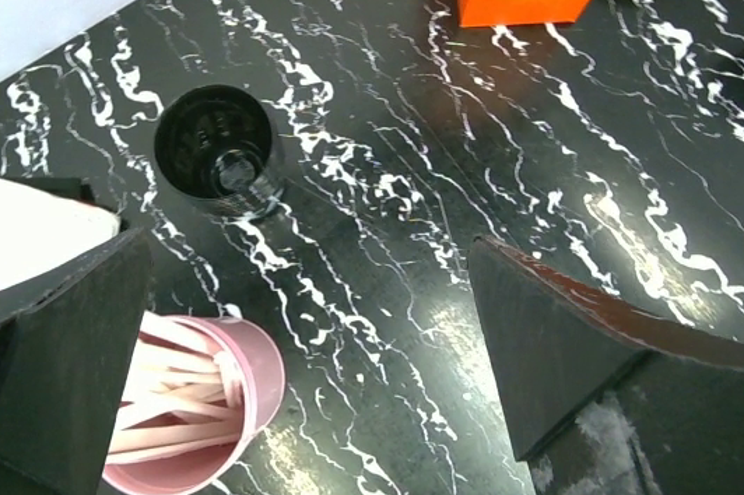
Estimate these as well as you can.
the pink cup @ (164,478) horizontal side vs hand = left
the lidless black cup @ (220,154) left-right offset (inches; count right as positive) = -3.3
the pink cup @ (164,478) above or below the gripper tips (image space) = below
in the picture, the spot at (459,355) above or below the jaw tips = below
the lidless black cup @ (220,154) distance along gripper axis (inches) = 9.3
